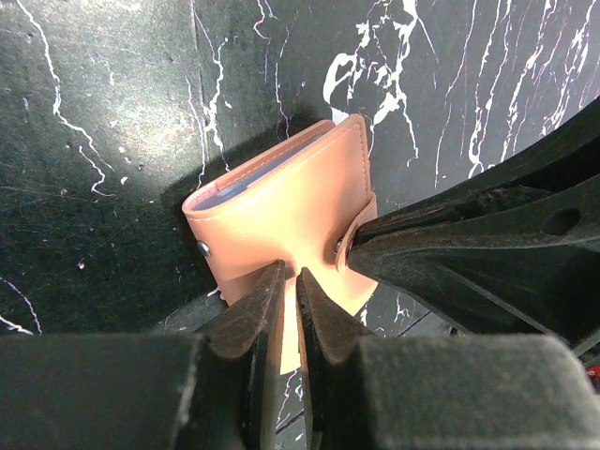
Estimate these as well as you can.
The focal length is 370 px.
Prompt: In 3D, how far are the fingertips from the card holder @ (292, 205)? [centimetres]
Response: 3.1

